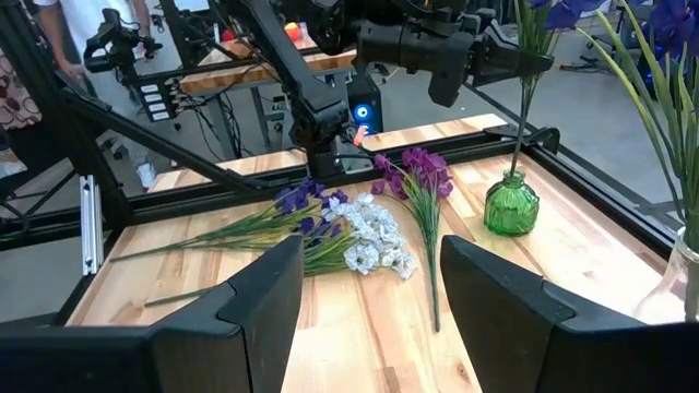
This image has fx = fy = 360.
Query: Is pixel (447, 68) nearer the camera than the green vase at (511, 205), or is it the reverse? Reply in plain English.
Result: Between pixel (447, 68) and the green vase at (511, 205), the one closer to the camera is pixel (447, 68).
Query: How far does the camera sit from pixel (490, 93) (metres)? Reply in plain English.
Result: Pixel (490, 93) is at a depth of 3.256 meters.
Query: Is pixel (252, 197) set back farther from the camera than pixel (71, 180)? Yes or no?
Result: no
